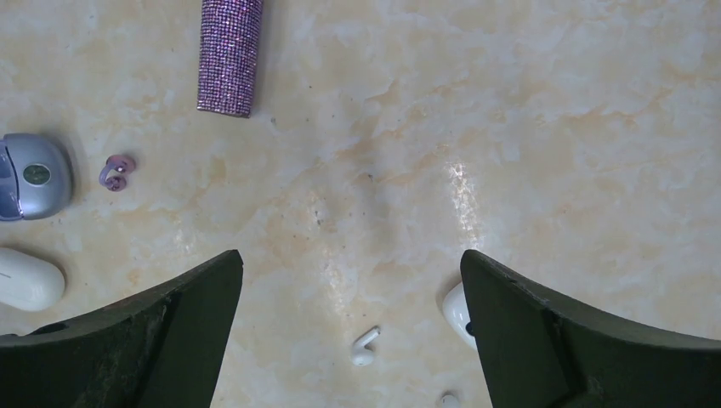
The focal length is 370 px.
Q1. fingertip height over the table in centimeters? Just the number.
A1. 13

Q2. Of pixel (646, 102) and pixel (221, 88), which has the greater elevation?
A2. pixel (221, 88)

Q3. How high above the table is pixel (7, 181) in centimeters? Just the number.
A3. 3

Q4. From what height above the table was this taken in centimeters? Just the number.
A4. 28

